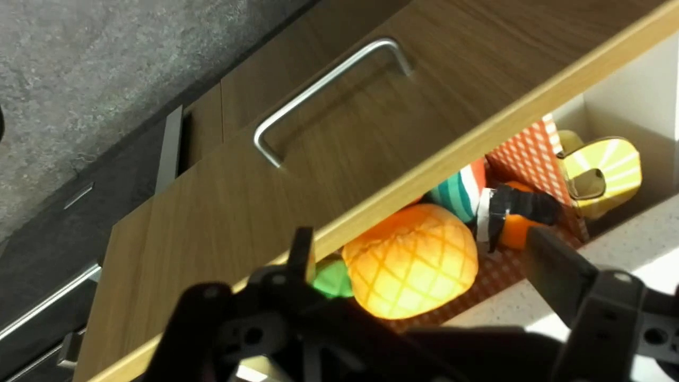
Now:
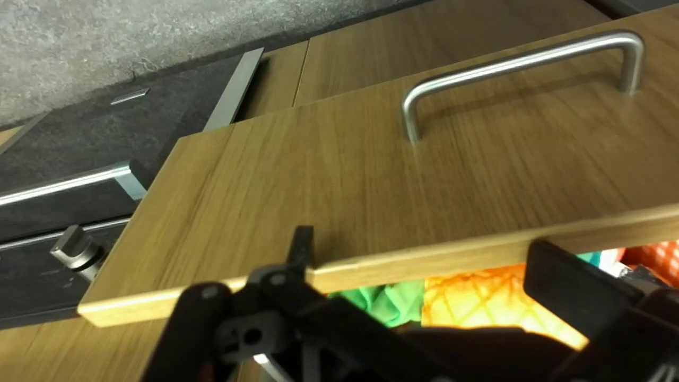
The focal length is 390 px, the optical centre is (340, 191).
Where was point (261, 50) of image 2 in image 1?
[180, 107]
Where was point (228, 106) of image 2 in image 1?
[168, 169]
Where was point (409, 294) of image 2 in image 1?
[336, 277]
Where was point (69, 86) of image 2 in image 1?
[21, 204]
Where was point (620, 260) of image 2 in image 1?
[485, 184]
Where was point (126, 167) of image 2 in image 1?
[96, 262]
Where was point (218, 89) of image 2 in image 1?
[155, 158]
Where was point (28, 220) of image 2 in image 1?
[31, 340]
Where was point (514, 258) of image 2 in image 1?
[360, 232]
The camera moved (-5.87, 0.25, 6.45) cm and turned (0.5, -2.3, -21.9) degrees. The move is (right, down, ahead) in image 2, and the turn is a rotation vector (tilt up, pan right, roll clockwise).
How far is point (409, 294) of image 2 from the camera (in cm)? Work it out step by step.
In image 1: (336, 277)
Lens distortion: small
Without the rotation = (336, 277) rotated by (-0.5, 2.3, 21.9) degrees = (319, 276)
Parallax in x = 319 - 409 = -90 px
Pixels from centre = 319 - 340 = -21 px
Depth = (focal length × move right - pixels from centre × move ahead) / parallax = (390 × (-5.87) - (-21) × 6.45) / (-90) = (-2289.3 - (-135.45)) / (-90) = -2153.85 / (-90) = 23.9 cm
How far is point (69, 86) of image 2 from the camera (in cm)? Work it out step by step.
In image 1: (21, 204)
Lens distortion: small
Without the rotation = (21, 204) rotated by (-0.5, 2.3, 21.9) degrees = (63, 94)
Parallax in y = 94 - 86 = 8 px, too small to triangulate
Depth by eye ≈ 98.4 cm
